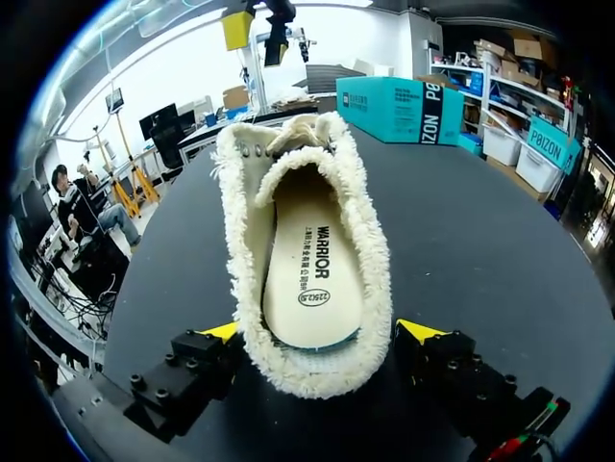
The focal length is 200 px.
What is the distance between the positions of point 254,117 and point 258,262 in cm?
130.9

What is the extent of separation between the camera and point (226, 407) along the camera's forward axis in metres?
0.081

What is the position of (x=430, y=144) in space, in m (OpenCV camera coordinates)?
(0.249, -0.228, 0.370)

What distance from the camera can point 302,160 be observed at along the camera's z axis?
0.285 feet

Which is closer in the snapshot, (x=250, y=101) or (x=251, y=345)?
(x=251, y=345)

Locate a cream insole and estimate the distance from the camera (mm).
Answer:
(309,274), 110 mm

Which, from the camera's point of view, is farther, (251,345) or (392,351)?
(392,351)

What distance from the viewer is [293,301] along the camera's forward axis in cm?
9.8

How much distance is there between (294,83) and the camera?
215.2cm

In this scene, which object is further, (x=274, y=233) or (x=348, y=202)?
(x=274, y=233)

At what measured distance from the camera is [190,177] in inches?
13.26

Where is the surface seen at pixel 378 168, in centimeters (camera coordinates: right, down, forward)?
(8.3, -11.1, 27.1)

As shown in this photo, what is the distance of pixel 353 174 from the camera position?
8.3 centimetres

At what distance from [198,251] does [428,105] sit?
1.548 feet

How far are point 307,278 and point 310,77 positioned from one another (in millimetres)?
3010

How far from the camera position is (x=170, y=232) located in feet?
0.675

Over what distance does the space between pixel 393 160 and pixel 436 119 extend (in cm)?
19.2

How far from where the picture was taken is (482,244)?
0.506ft
